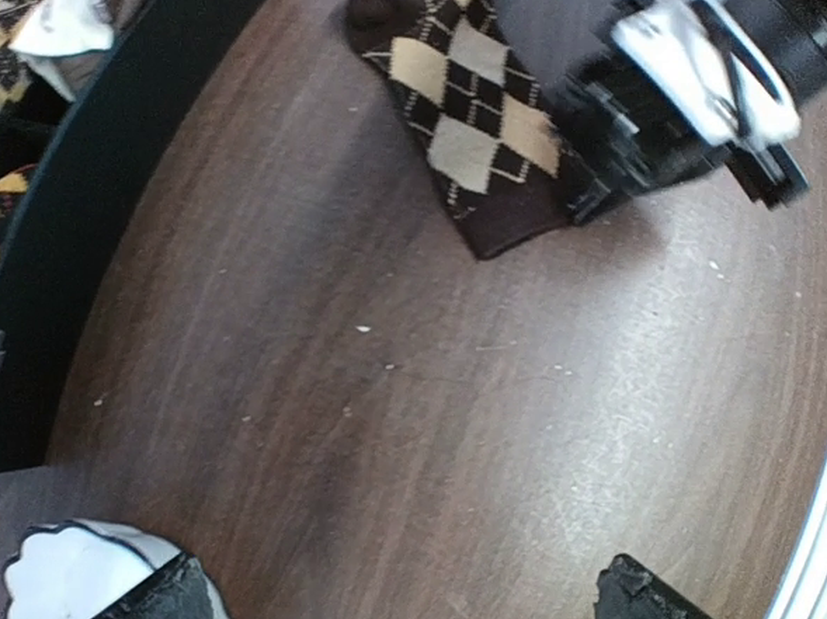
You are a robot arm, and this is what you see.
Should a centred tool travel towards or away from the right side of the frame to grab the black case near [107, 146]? away from
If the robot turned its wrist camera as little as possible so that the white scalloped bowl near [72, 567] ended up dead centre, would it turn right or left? left
